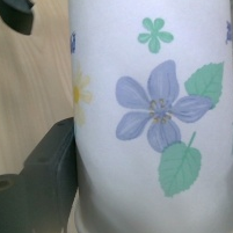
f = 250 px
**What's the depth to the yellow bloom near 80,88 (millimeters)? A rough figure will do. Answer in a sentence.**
In camera coordinates, the yellow bloom near 80,88 has a depth of 67 mm.

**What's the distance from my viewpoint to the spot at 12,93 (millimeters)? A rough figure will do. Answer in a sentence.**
From where the picture was taken, the spot at 12,93 is about 253 mm away.

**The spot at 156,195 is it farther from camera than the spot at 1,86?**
no

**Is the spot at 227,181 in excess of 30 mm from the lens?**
yes

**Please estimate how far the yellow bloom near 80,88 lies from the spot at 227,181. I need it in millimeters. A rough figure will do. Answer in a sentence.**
distance from the yellow bloom near 80,88 to the spot at 227,181 is roughly 45 mm

